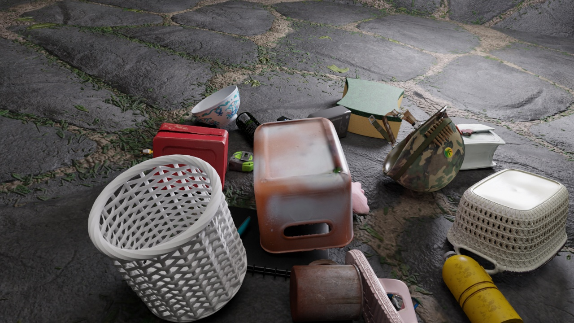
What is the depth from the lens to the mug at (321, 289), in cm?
68.4
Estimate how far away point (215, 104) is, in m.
1.111
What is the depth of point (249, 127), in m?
1.091
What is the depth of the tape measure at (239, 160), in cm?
100.9
